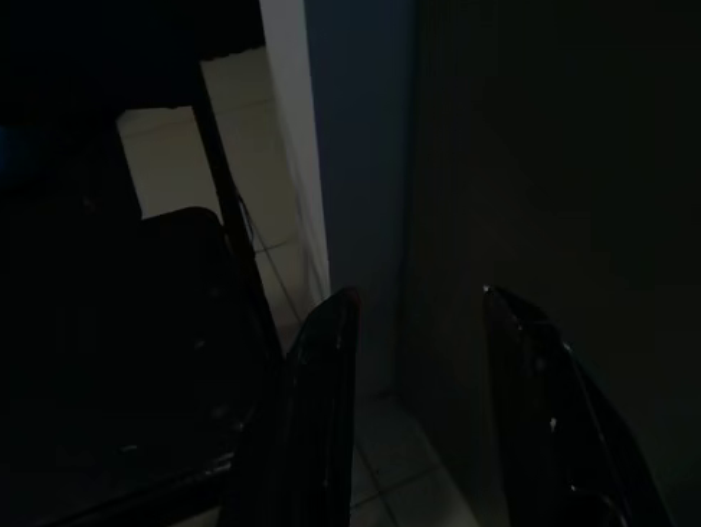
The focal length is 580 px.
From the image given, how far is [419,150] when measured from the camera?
52.7 cm

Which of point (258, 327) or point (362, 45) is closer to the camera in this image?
point (362, 45)

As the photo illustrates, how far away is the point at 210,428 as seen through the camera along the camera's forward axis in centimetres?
51.7

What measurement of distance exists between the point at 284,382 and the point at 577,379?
4.1 cm

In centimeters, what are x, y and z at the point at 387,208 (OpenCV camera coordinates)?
(4.0, -5.8, 60.0)

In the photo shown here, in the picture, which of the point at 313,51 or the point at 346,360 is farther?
the point at 313,51

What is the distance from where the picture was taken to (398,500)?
0.834m

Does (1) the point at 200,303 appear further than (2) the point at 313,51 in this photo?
Yes

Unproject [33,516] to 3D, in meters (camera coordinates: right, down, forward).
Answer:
(-0.258, 0.206, 0.487)

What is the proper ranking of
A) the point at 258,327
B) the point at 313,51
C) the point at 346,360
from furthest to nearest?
the point at 258,327 → the point at 313,51 → the point at 346,360

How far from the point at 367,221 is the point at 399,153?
0.088 meters

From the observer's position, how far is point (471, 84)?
0.407 meters

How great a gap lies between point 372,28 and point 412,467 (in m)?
0.646

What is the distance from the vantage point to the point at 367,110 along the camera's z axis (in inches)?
19.39

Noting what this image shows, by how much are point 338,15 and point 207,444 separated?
1.213 ft

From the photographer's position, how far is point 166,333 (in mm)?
592

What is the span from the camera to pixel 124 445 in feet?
1.701

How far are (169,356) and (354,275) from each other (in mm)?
219

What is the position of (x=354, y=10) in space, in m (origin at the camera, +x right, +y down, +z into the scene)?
(0.003, -0.188, 0.419)

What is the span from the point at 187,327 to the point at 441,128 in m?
0.323

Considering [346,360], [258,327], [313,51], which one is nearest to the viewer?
[346,360]

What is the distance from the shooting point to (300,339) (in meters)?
0.094

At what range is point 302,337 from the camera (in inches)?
3.66
